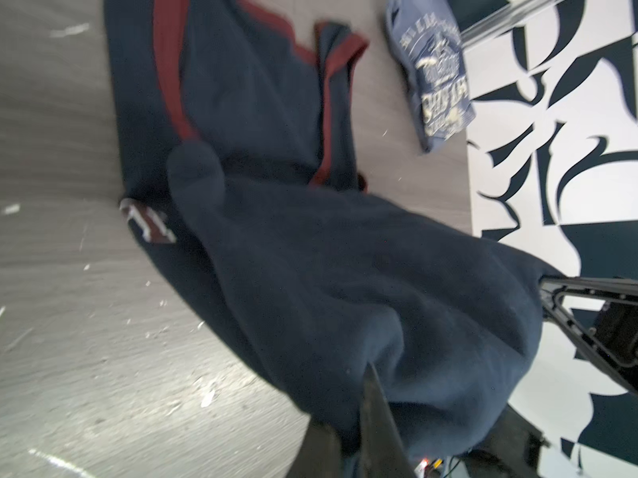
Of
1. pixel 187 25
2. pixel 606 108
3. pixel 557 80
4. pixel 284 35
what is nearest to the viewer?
pixel 187 25

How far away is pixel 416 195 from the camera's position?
463 millimetres

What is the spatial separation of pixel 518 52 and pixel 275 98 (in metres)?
0.67

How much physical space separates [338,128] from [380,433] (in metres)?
0.32

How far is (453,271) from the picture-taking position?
0.16 m

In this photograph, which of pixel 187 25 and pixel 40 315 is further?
pixel 187 25

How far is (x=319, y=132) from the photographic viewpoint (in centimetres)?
31.5

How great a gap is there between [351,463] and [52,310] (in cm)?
21.1

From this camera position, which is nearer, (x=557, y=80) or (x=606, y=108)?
(x=606, y=108)

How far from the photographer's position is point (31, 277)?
0.588 ft

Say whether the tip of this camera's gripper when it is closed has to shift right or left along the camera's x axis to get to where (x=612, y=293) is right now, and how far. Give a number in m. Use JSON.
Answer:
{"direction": "right", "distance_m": 0.182}

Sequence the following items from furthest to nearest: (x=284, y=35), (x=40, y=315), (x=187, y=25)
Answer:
(x=284, y=35) → (x=187, y=25) → (x=40, y=315)

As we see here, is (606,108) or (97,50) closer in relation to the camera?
(97,50)

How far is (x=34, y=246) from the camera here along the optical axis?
180mm

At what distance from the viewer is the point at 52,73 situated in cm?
18.7

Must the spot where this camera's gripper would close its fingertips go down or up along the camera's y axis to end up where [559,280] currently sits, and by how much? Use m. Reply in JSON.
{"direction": "up", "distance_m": 0.023}

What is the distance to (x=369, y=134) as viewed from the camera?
0.39 metres

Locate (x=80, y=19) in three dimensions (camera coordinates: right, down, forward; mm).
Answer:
(-163, -141, 195)

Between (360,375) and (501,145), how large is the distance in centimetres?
73.3

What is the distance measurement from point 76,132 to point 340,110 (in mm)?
248

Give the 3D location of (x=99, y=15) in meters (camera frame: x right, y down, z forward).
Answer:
(-0.156, -0.150, 0.202)

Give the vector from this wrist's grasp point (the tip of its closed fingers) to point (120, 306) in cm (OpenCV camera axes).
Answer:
(-14.7, -0.4, 11.0)

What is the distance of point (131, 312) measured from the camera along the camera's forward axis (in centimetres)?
20.8

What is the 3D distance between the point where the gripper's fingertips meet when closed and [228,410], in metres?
0.20

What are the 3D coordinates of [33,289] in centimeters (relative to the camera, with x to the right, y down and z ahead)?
(-17.2, 2.8, 17.9)

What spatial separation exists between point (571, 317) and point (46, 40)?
0.38 m

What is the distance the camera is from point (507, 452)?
31.8cm
